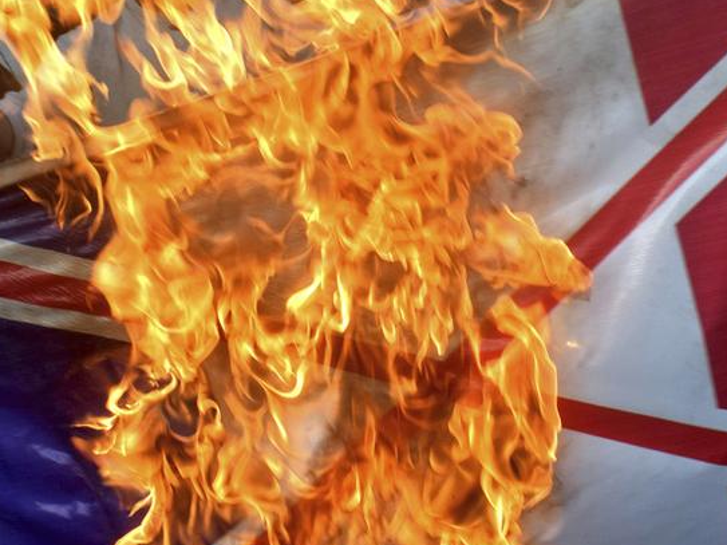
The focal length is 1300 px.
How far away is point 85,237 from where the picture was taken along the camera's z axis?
256 centimetres

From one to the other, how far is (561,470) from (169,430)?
2.57 feet

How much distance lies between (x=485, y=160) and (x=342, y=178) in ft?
0.98

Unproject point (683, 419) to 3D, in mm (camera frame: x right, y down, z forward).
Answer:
(634, 291, 2583)

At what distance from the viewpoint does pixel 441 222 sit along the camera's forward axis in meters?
2.60

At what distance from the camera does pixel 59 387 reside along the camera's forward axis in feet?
8.40

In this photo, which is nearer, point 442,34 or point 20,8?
point 442,34

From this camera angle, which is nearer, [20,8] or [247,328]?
[247,328]

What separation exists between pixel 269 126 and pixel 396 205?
30 centimetres

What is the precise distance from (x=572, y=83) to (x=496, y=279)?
436 millimetres

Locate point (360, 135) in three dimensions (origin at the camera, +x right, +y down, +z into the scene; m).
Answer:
(-0.01, -0.27, 2.60)

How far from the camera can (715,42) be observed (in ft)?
8.48

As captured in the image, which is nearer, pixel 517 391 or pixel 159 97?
pixel 517 391

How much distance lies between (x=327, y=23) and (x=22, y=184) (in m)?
0.84

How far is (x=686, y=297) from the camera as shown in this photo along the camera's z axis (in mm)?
2554

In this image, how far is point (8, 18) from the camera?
3.31 metres

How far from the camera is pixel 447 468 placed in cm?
264

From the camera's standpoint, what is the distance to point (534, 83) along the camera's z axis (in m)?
2.67

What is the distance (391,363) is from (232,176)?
491 mm

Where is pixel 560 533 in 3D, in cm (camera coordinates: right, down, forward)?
(40, 52, 263)

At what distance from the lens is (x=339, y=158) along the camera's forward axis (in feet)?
8.53
